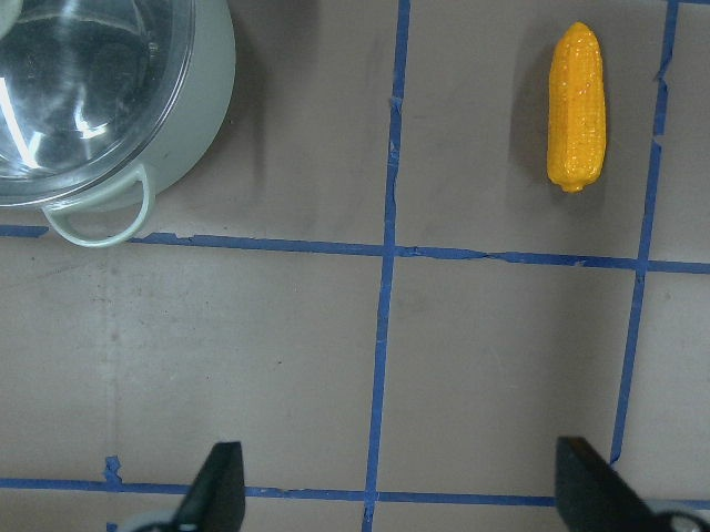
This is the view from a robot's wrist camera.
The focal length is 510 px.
Input: How far is the corn at pixel <577, 105> from me, looking through this camera? Use mm.
Output: Depth: 411 millimeters.
Input: For this image, determine the depth of point <287, 488>. Use mm.
Output: That's 485 millimeters.
Input: depth from camera for point <407, 78>
Use mm.
Output: I'd say 440 millimeters.
